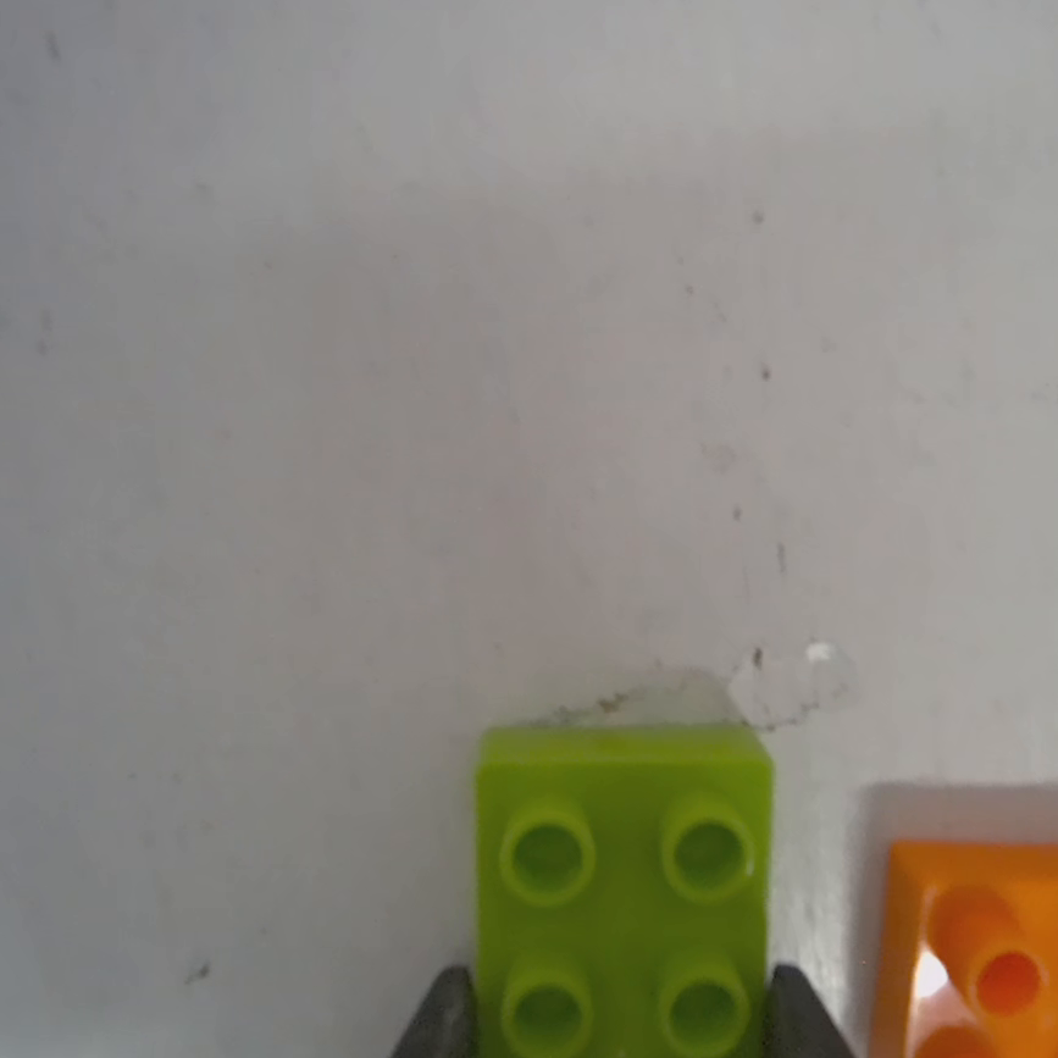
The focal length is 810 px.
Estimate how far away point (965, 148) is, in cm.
8.6
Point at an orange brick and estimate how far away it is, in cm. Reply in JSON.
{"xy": [1032, 995], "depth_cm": 8.5}
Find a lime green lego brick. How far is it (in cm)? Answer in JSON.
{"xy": [618, 816], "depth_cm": 8.2}
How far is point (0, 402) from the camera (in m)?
0.085
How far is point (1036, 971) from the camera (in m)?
0.085
